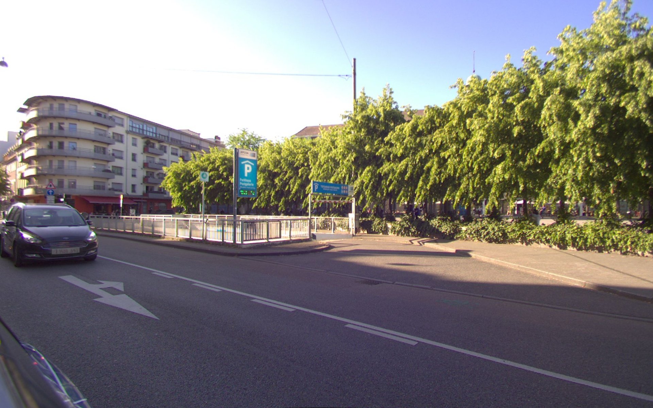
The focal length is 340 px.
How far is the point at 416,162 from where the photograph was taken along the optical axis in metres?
17.1

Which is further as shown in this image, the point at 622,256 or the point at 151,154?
the point at 151,154

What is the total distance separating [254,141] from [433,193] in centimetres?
4152

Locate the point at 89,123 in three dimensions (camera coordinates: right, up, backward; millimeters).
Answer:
(-36625, 12178, -53493)

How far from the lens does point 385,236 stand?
19046 millimetres

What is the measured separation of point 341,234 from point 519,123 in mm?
10571

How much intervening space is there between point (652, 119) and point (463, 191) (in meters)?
6.15

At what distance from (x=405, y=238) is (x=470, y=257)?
7.01 metres

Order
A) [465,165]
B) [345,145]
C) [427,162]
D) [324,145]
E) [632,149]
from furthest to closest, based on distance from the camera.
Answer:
[324,145]
[345,145]
[427,162]
[465,165]
[632,149]

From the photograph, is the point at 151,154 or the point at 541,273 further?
the point at 151,154

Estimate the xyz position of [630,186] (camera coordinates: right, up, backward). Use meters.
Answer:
(9.71, 0.51, -10.67)

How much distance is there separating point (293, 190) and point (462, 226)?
1483 centimetres

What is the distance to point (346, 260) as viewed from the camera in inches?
437

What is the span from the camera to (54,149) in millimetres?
51425

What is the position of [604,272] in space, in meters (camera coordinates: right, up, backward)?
(6.76, -1.61, -8.10)

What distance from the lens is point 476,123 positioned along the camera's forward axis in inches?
528

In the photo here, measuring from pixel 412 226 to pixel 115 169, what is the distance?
58293mm

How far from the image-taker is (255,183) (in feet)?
48.7

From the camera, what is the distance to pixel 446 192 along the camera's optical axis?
1614 centimetres

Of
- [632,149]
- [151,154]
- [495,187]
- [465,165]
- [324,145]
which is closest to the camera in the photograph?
[632,149]

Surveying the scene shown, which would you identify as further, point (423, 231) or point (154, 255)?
point (423, 231)

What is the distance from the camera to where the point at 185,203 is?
116 ft

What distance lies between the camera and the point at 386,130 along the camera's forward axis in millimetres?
19329
